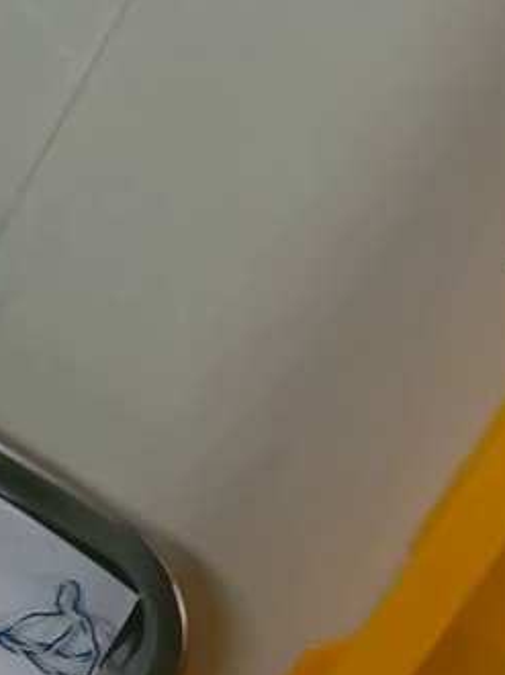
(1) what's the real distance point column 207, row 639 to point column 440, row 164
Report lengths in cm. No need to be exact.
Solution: About 16 centimeters
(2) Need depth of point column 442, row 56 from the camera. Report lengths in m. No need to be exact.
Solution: About 0.25 meters
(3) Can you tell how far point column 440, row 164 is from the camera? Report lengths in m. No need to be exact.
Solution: About 0.25 meters
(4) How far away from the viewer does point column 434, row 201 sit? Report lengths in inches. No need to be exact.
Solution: About 10 inches
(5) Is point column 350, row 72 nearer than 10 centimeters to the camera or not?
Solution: No
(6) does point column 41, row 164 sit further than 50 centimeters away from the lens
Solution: No
